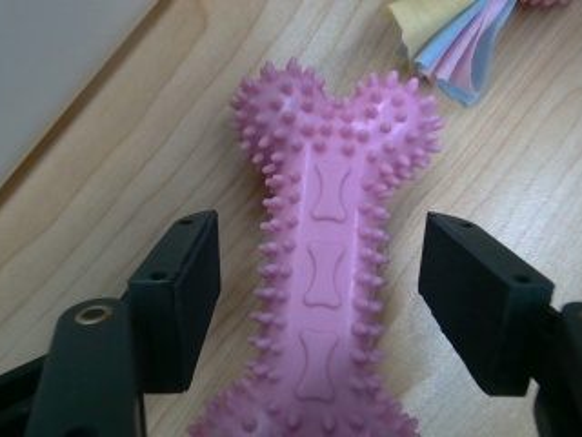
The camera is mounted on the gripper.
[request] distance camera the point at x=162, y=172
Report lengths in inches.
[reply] around 5.0 in
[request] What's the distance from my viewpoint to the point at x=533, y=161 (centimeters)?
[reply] around 13.1 cm
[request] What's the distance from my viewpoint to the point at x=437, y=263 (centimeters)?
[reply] around 9.0 cm
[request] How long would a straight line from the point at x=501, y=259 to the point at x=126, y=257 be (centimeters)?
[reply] around 10.2 cm
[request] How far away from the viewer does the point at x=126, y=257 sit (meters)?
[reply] around 0.121 m
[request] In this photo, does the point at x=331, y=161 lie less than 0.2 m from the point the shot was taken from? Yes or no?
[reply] yes
